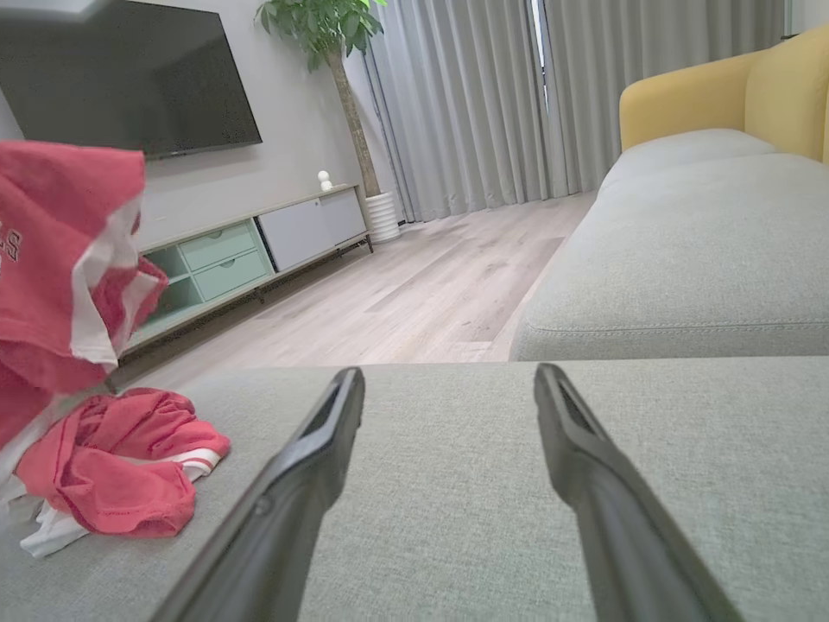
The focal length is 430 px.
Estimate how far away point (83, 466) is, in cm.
28.5
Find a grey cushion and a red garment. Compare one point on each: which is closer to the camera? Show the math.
Grey cushion: pixel (748, 256), depth ≈ 51.4 cm
Red garment: pixel (126, 498), depth ≈ 28.3 cm
Compare the depths: 28.3 < 51.4
Answer: red garment
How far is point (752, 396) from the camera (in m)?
0.271
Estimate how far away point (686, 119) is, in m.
2.163
